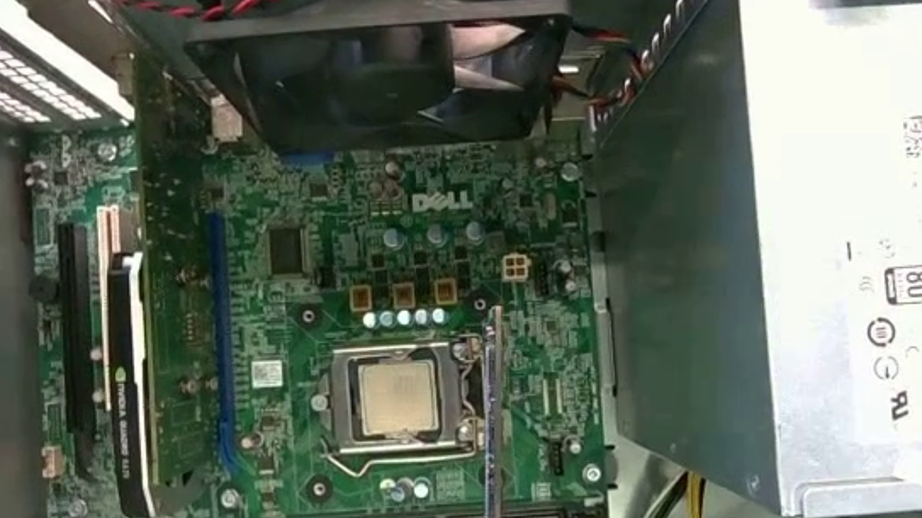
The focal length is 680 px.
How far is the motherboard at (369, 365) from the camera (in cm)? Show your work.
True span: about 24.4 cm
Edges: (42, 378), (597, 357)
Apparent span = sqrt((597 - 42)^2 + (378 - 357)^2) = 555 px
Depth = focal length * true span / apparent span = 680 * 24.4 / 555 = 29.9 cm
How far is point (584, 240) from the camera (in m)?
0.30
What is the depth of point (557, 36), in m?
0.17
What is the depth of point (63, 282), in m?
0.29
